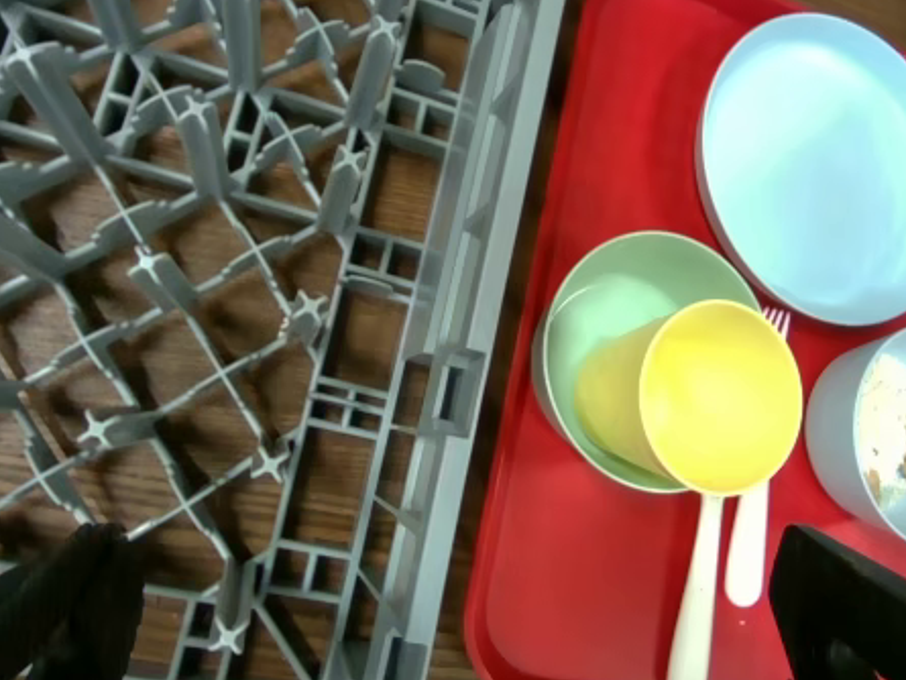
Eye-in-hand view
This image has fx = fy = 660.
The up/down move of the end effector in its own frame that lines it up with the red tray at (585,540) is 0.171 m down.
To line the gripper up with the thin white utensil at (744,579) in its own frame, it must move 0.199 m down.
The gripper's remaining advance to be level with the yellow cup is 0.202 m.
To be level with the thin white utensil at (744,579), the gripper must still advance 0.181 m.
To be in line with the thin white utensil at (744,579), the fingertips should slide 0.151 m right.
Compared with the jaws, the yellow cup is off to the right.
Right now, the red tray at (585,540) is 0.257 m from the gripper tips.
